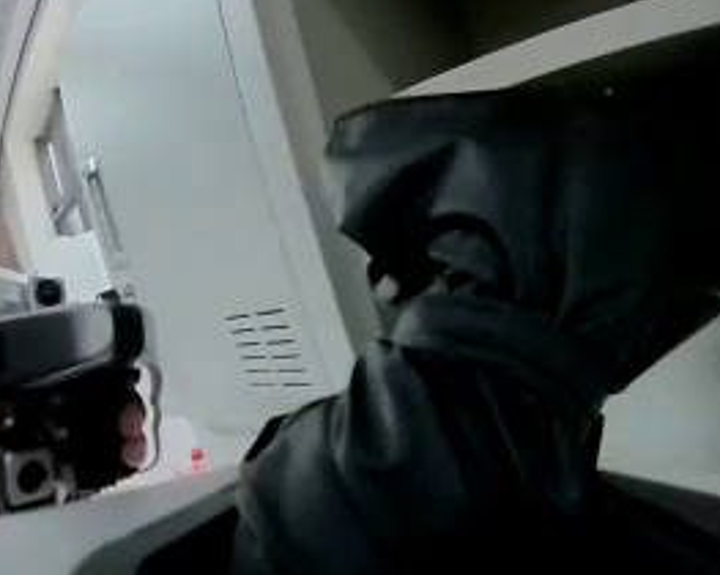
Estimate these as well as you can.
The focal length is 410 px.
Measured in 3D, the distance from the spot at (392, 527) to the shelf located at (636, 36) is 0.219 m.
Comparing the spot at (223, 338) with the shelf located at (636, 36), the nearer to the camera is the shelf located at (636, 36).
Seen from the camera, the spot at (425, 86) lies at a depth of 0.223 m.
Seen from the camera, the spot at (392, 527) lies at a depth of 0.084 m.
In camera coordinates, the spot at (195, 116) has a depth of 0.273 m.
For the spot at (157, 308) versus the spot at (184, 138), the deeper object is the spot at (157, 308).
